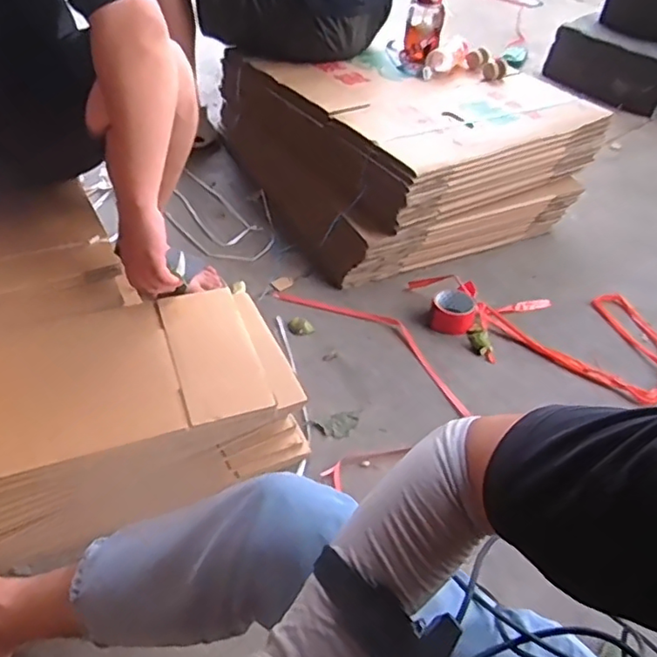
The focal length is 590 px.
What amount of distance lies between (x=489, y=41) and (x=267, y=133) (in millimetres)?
1248

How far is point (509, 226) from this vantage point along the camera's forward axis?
131.8 centimetres

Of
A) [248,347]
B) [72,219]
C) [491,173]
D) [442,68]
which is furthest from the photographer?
[442,68]

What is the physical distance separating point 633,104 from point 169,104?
1.736 metres

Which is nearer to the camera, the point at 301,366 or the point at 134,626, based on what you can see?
the point at 134,626

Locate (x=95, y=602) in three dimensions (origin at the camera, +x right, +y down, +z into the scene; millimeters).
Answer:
(-230, 271, 586)

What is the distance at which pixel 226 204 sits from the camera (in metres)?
1.398

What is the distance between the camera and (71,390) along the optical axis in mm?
798

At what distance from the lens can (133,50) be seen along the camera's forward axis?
0.769 m

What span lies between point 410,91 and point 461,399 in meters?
0.712

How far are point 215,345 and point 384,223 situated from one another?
437mm

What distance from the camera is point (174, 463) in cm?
84.3

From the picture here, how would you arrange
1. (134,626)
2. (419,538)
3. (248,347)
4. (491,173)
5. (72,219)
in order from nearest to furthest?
1. (419,538)
2. (134,626)
3. (248,347)
4. (72,219)
5. (491,173)

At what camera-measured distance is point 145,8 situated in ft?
2.496

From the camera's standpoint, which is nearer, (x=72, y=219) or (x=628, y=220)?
(x=72, y=219)

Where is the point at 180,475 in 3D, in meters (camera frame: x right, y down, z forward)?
(-0.211, 0.210, 0.850)

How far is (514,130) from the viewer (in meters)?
1.215

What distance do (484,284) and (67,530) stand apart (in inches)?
37.49

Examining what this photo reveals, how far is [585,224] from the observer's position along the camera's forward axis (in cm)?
145.5

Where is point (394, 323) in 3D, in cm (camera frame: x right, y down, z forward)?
(12.8, -0.9, 115.4)

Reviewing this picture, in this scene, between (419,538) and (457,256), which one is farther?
(457,256)

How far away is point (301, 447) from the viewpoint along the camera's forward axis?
92.1 cm

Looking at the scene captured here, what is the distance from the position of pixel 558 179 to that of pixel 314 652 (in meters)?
1.191
